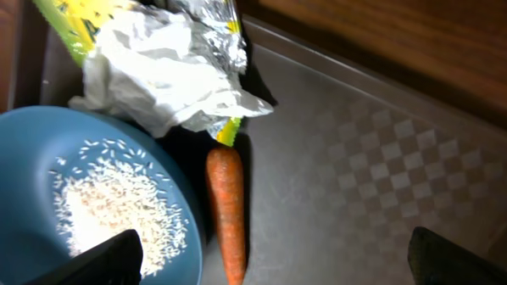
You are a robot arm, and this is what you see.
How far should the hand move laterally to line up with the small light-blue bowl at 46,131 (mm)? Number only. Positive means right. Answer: -172
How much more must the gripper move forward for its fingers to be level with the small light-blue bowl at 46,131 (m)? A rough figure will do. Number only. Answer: 0.12
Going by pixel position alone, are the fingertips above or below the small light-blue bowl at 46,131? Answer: below
